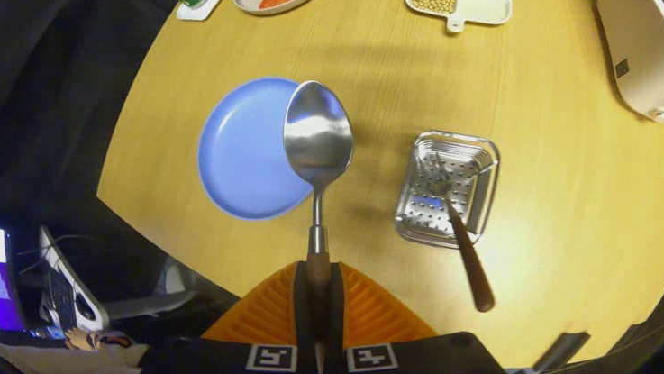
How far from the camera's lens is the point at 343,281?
0.410ft

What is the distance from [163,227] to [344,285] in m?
0.419

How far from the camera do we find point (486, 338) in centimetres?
26.1

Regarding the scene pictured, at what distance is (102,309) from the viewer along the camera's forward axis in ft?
1.529

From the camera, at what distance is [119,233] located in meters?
1.033

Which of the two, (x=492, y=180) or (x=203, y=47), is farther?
(x=203, y=47)

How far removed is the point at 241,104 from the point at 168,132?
0.170 metres

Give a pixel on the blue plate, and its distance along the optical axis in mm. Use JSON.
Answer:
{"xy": [241, 149], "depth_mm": 387}

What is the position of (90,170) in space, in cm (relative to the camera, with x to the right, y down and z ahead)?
(-89.8, -3.4, 83.2)

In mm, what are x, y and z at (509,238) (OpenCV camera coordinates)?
(190, 69, 274)

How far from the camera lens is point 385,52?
34.4 centimetres

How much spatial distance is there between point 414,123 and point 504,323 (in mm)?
292

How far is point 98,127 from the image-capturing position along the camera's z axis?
79.6cm

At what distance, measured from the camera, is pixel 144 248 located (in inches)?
45.96

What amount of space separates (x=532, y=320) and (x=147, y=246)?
1434mm

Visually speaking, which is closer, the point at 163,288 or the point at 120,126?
the point at 120,126

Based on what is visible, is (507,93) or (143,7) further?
(143,7)

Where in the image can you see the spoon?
(318, 146)

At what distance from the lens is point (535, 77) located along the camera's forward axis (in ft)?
0.904

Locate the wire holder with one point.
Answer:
(447,187)
